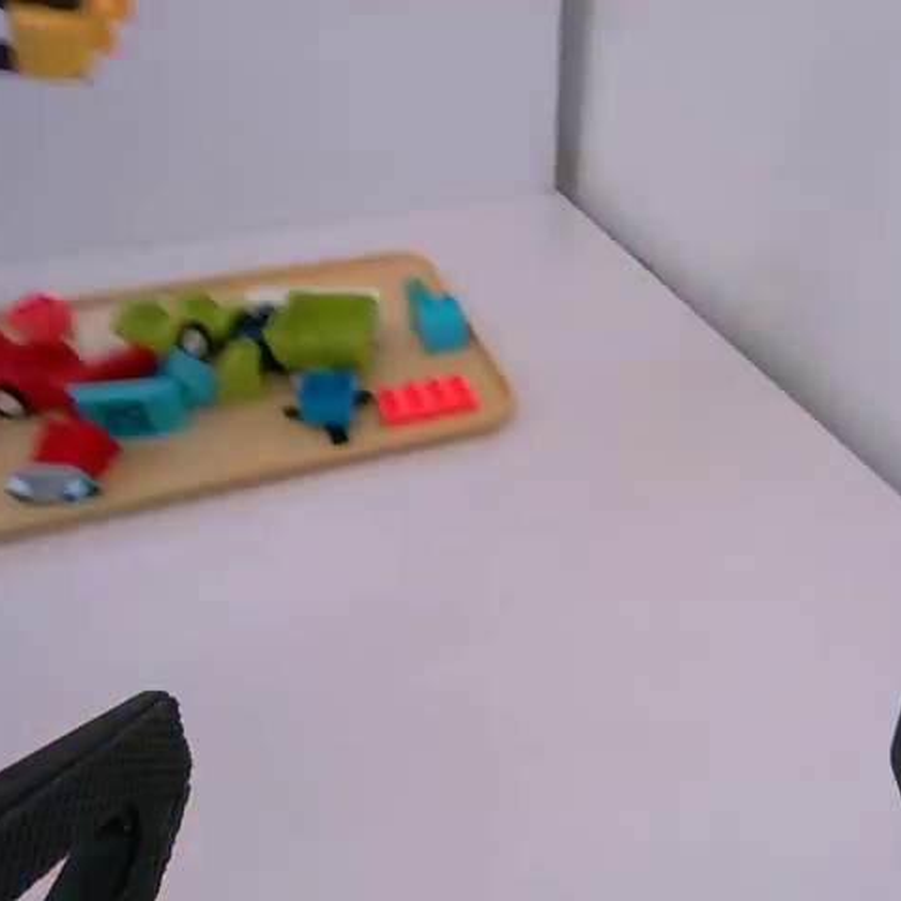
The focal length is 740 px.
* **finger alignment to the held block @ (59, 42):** Left 7.0 inches, up 3.7 inches.
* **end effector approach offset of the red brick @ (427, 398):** 15.5 inches.
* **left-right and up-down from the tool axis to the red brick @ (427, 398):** Left 2.9 inches, down 4.2 inches.
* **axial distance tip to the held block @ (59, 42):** 9.4 inches.
